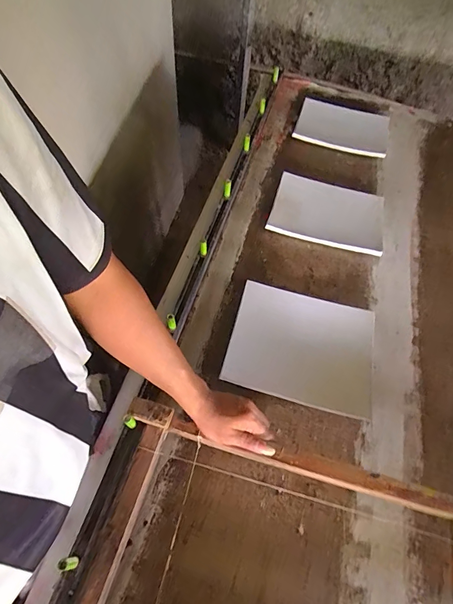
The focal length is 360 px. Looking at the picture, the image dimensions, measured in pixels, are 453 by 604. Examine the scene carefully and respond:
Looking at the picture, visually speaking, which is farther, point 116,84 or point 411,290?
point 116,84

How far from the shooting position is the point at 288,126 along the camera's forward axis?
1.038 m

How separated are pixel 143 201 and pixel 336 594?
163.9cm

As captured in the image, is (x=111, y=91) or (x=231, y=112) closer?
(x=111, y=91)

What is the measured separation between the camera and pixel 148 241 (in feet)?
5.988

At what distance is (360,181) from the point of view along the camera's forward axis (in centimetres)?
95.7

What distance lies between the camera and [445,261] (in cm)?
82.5

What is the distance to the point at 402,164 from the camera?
3.295 feet

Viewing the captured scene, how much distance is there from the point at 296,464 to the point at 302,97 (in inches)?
40.64

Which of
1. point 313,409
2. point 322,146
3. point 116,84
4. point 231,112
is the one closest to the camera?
point 313,409

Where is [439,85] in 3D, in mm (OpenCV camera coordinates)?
(948, -963, 1617)

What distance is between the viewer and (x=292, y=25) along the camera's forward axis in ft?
4.893

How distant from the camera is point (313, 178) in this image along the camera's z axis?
0.930m

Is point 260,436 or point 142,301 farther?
point 260,436

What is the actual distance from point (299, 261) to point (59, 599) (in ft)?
2.284

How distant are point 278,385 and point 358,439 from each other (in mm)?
162

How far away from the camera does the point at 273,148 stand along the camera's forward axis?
99.0 centimetres

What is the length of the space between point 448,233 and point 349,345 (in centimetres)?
39.7

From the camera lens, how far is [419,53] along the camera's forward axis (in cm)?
153.0

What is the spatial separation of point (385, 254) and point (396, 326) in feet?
0.592

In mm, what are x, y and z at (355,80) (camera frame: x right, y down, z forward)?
(591, -1016, 1669)

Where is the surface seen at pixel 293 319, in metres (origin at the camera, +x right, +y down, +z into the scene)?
(0.136, 0.034, 0.734)

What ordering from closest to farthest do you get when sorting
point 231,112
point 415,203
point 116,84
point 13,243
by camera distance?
point 13,243 < point 415,203 < point 116,84 < point 231,112
